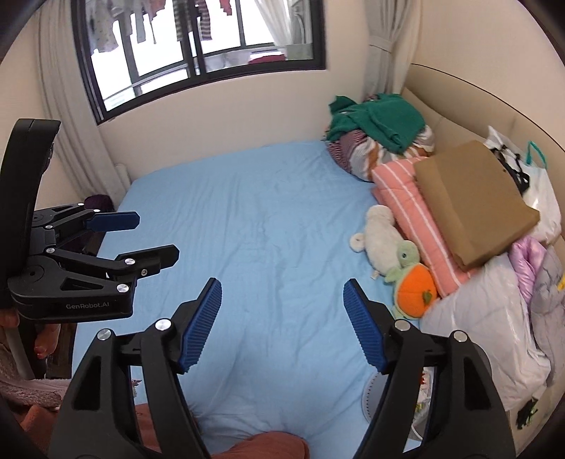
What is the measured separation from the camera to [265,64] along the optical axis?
1043 millimetres

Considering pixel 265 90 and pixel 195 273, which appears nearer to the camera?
pixel 195 273

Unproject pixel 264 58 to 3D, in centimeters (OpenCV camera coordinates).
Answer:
(-11.1, -105.8, 105.8)

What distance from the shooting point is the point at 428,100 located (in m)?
0.88

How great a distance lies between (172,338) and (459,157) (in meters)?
0.85

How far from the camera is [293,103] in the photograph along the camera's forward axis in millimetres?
1181

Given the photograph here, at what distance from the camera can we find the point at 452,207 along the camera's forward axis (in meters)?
0.49

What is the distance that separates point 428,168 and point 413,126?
1.436 ft

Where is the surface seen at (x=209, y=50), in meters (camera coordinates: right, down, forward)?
(-0.473, -1.154, 1.007)

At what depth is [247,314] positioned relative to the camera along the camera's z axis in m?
0.63

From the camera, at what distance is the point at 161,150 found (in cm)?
122.8

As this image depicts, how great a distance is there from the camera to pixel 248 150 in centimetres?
132.6

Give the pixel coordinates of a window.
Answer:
(198,53)

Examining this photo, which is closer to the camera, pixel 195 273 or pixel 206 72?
pixel 195 273

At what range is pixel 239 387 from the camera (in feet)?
1.56

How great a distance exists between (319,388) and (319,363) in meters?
0.08

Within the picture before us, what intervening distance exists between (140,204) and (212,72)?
2.941ft
